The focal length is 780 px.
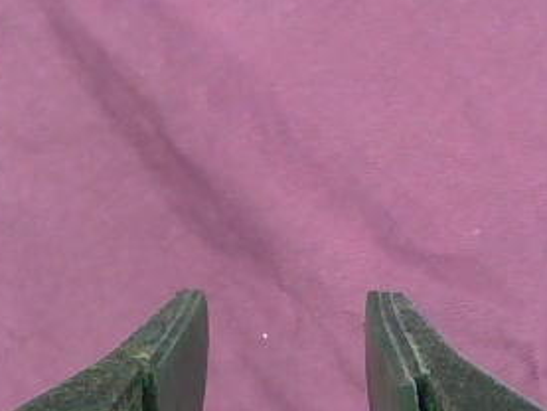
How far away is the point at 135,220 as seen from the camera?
27.3 centimetres

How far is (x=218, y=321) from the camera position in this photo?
273 mm

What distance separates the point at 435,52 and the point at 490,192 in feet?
0.175

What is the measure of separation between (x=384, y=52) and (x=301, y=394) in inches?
4.86

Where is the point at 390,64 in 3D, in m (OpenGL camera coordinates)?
(0.041, 0.049, -0.271)

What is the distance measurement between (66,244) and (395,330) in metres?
0.180

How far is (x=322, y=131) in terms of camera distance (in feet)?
0.891

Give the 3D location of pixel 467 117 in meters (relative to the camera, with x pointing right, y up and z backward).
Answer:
(0.069, 0.031, -0.271)

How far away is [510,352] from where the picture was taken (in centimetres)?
27.3

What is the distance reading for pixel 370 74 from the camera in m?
0.271

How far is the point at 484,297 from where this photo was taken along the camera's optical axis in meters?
0.272

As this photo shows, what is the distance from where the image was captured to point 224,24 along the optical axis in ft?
0.889

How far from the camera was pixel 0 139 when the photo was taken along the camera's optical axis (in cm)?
27.2

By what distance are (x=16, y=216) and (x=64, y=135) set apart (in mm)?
32

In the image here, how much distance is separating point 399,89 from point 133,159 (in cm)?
9.6

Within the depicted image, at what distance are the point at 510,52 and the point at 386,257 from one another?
0.279ft

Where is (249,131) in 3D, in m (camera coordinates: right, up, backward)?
(-0.008, 0.026, -0.272)

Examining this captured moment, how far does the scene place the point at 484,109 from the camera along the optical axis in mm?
271
